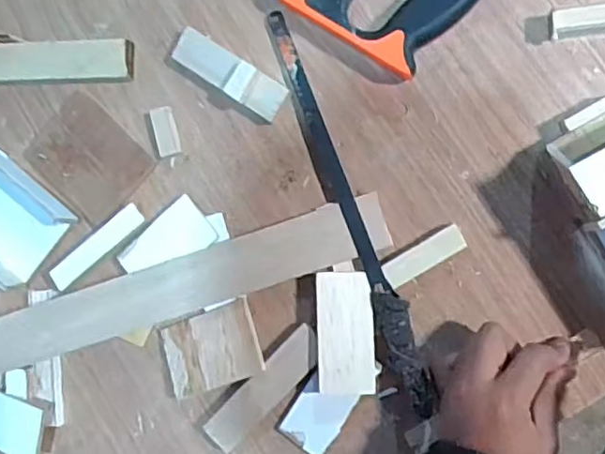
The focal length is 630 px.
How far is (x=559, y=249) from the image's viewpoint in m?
0.445

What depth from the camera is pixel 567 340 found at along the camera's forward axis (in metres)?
0.433

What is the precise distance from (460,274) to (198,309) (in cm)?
20.2

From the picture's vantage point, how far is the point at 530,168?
1.474 ft

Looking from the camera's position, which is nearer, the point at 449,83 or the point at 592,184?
the point at 592,184

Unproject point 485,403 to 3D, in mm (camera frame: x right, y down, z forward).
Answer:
(114, 110, 388)

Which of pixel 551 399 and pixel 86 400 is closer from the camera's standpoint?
pixel 551 399

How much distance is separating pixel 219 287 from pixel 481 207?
0.208 metres

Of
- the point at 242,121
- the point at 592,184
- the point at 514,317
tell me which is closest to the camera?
the point at 592,184

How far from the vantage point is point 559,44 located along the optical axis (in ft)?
1.464

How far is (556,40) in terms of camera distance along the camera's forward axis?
0.441 m

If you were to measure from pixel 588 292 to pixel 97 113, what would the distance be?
401 mm

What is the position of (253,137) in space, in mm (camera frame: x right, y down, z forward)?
(-38, -70, 494)

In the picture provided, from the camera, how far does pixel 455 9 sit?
0.444m

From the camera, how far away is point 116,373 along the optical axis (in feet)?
1.687

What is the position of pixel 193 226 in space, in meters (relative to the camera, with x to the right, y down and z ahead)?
(-0.084, 0.000, 0.497)

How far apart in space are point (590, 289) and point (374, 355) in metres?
0.161

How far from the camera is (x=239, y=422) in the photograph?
0.484 metres

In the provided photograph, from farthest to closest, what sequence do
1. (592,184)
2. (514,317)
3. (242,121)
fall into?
(242,121) → (514,317) → (592,184)

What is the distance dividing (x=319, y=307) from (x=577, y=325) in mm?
184

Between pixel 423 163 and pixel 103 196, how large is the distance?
25.3cm

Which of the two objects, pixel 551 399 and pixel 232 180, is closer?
pixel 551 399

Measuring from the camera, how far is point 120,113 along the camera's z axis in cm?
51.7
